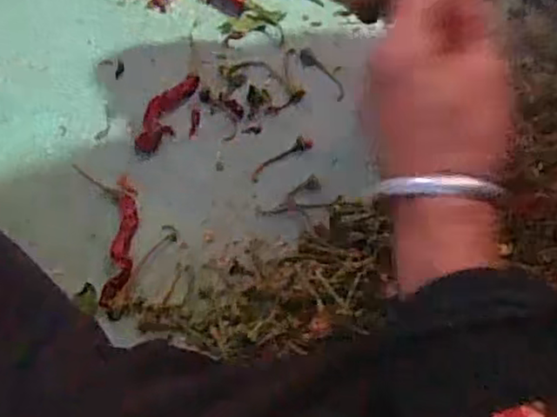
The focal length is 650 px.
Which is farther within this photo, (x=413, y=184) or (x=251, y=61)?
(x=251, y=61)

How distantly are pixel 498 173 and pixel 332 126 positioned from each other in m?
0.216

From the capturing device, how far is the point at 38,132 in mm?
451

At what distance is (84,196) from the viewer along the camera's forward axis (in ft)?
1.432

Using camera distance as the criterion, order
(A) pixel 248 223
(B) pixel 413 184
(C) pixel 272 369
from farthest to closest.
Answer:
(A) pixel 248 223
(C) pixel 272 369
(B) pixel 413 184

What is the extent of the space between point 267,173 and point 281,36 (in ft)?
0.357

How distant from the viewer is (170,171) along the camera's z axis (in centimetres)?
45.0

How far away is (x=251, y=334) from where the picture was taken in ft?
1.271

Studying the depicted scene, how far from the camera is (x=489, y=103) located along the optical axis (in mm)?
267

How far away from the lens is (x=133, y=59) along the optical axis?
0.475 meters

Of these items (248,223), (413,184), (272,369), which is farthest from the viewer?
(248,223)

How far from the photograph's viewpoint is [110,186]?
0.441 metres

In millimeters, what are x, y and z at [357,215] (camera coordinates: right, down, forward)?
(52, 4, 434)

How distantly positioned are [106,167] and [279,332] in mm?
168

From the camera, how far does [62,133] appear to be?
17.85 inches

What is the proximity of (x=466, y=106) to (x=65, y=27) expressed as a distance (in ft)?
1.101

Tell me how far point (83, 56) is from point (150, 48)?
49 mm

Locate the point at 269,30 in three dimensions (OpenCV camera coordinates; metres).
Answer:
(-0.007, -0.133, 0.487)

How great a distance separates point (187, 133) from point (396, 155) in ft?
0.693

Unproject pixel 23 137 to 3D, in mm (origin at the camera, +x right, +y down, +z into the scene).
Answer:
(-177, -49, 450)

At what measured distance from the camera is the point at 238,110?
1.527 ft

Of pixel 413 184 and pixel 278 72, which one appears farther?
pixel 278 72
